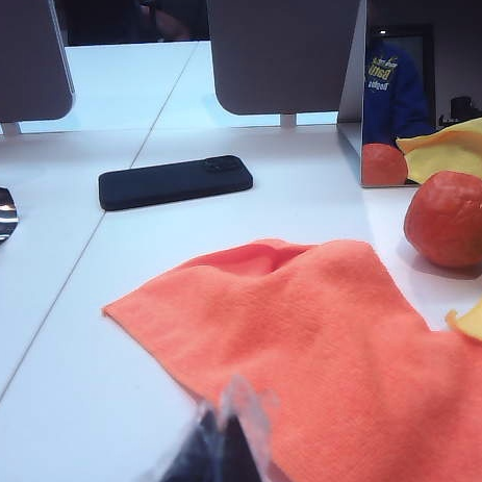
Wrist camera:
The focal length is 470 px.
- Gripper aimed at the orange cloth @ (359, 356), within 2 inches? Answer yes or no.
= no
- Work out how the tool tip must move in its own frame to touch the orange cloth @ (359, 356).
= right 2.2 inches, then down 3.5 inches, then forward 4.7 inches
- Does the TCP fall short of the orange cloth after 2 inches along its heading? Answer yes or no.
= yes
